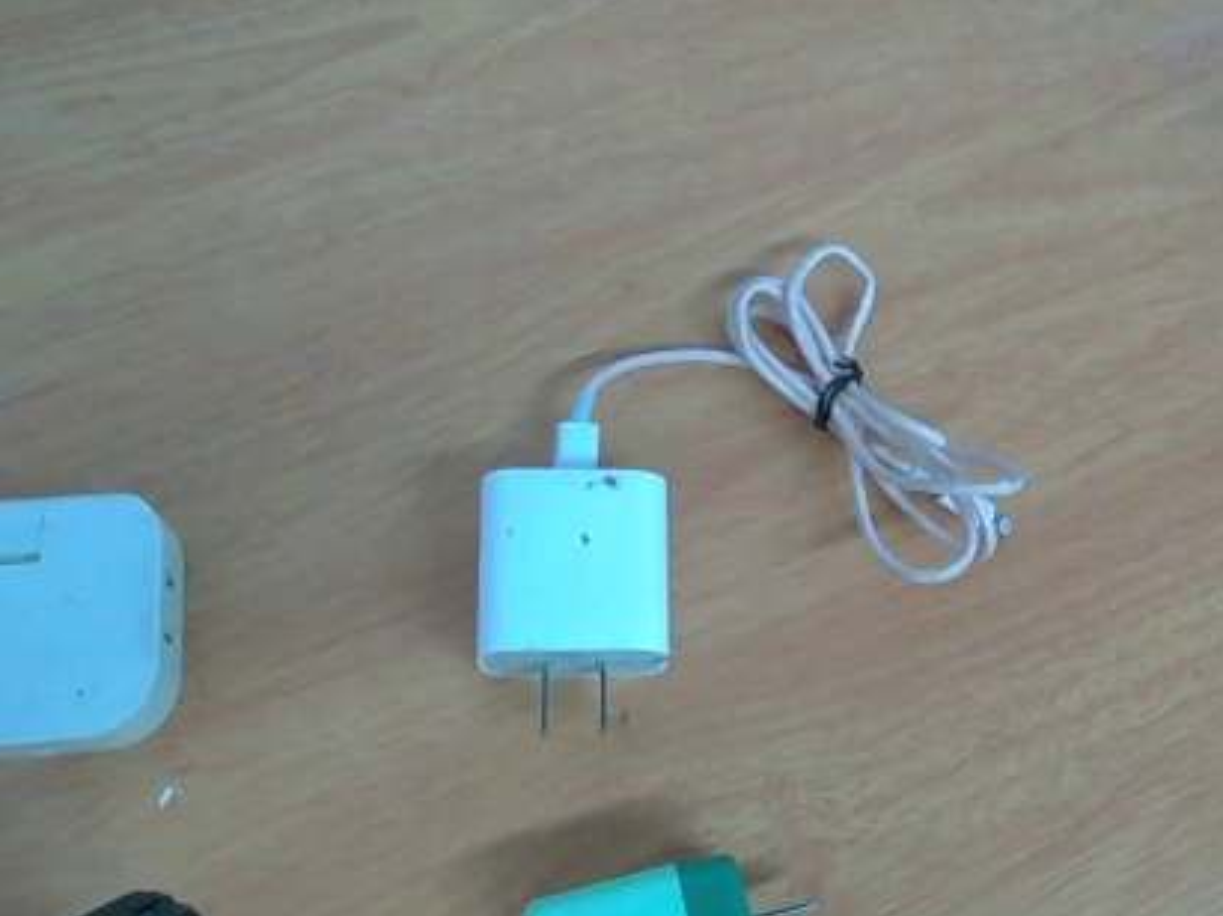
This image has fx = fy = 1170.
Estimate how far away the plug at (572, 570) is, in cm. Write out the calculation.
Actual size ≈ 6.0 cm
Endpoints: (572, 420), (572, 673)
Size in pixels = 673 - 420 = 253 px
Distance from the camera = focal length · actual size / size in pixels = 1170 · 6.0 / 253 = 27.7 cm
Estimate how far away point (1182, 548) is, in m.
0.305
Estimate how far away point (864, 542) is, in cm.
29.4
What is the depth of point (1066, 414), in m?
0.313
